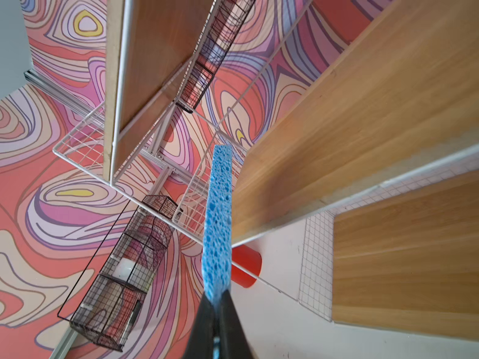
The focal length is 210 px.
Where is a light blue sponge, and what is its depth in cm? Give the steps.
Position in the image: (217, 219)
Opposite edges: (204, 226), (230, 227)
Apparent size = √((230 - 204)² + (227 - 226)²) = 26 px
Real size ≈ 1.4 cm
Distance = focal length · real size / apparent size = 210 · 1.4 / 26 = 11.3 cm
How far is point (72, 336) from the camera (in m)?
0.516
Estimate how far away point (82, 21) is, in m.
0.559
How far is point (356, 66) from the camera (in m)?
0.192
